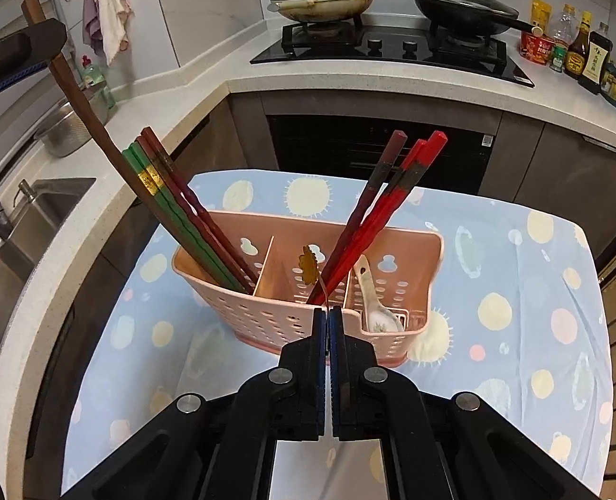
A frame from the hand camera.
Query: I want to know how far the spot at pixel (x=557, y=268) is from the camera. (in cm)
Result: 29.3
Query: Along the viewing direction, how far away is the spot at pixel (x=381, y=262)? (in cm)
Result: 22.4
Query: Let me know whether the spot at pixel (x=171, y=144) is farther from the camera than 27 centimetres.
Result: yes
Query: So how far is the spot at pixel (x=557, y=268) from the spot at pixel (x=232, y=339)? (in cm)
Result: 42.9
